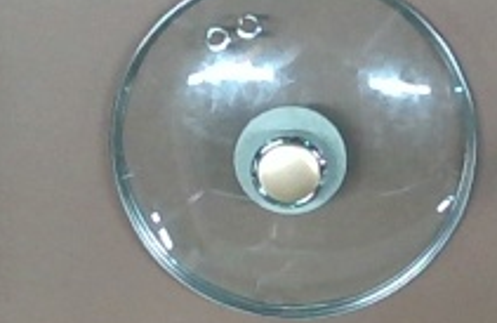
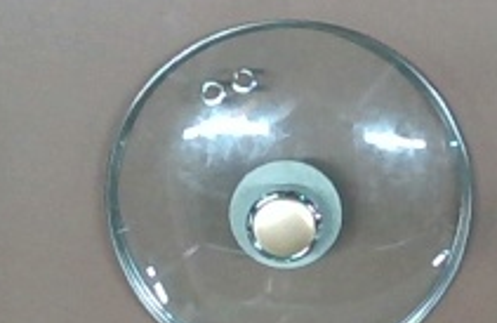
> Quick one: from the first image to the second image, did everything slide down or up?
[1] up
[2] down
[2] down
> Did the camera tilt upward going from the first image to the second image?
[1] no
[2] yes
[2] yes
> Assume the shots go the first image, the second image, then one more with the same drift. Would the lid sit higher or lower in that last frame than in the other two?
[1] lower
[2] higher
[1] lower
